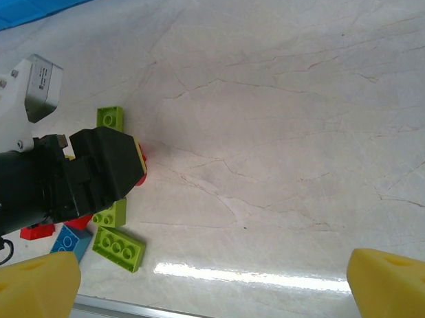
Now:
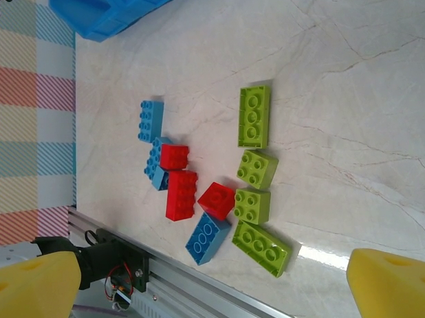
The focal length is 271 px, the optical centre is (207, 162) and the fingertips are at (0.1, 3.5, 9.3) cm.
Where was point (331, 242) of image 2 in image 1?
[174, 233]
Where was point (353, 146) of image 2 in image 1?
[184, 154]
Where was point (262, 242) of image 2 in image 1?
[120, 244]
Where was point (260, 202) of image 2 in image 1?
[116, 207]
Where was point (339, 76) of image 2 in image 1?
[173, 101]
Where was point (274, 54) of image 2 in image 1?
[126, 82]
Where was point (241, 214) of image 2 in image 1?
[99, 220]
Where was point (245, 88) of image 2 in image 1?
[101, 108]
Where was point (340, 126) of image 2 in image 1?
[175, 139]
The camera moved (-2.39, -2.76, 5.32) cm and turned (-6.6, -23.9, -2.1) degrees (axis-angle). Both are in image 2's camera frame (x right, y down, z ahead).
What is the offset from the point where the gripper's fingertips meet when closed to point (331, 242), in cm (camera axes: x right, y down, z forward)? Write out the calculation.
Same point in image 1: (174, 233)
Lens distortion: small
With the camera's turn undone = (174, 233) rotated by (6.6, 23.9, 2.1) degrees = (287, 203)
Shift in x = 287 − 331 = -44 px
Pixels from centre = 287 − 207 = 80 px
Depth = (focal length × move right − pixels from centre × move ahead) / shift = (271 × (-2.39) − 80 × 5.32) / (-44) = (-647.69 − 425.6) / (-44) = -1073.29 / (-44) = 24.4 cm
Right of the camera ≈ 11.2 cm
Down from the camera ≈ 7.3 cm
Offset = (right, down, depth) − fingertips = (11.2, 7.3, 24.4) − (0.1, 3.5, 9.3) = (11.1, 3.8, 15.1) cm
Between the fingers? no
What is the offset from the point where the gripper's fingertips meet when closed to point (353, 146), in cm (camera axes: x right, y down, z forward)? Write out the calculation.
Same point in image 1: (184, 154)
Lens distortion: small
With the camera's turn undone = (184, 154) rotated by (6.6, 23.9, 2.1) degrees = (302, 122)
Shift in x = 302 − 353 = -51 px
Pixels from centre = 302 − 207 = 95 px
Depth = (focal length × move right − pixels from centre × move ahead) / shift = (271 × (-2.39) − 95 × 5.32) / (-51) = (-647.69 − 505.4) / (-51) = -1153.09 / (-51) = 22.6 cm
Right of the camera = (x − centre x) × depth / focal length = (353 − 207) × 22.6 / 271 = 12.2 cm
Down from the camera = (y − centre y) × depth / focal length = (146 − 162) × 22.6 / 271 = -1.3 cm
Offset = (right, down, depth) − fingertips = (12.2, -1.3, 22.6) − (0.1, 3.5, 9.3) = (12.1, -4.8, 13.3) cm
Between the fingers? no
